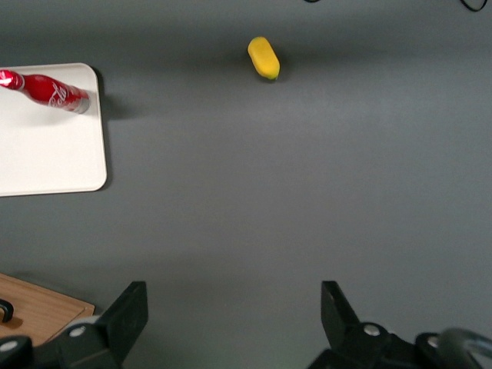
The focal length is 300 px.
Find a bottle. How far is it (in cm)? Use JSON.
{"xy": [48, 91], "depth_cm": 50.4}
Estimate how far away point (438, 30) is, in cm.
61.8
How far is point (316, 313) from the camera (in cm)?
66.5
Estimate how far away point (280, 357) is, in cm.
67.3
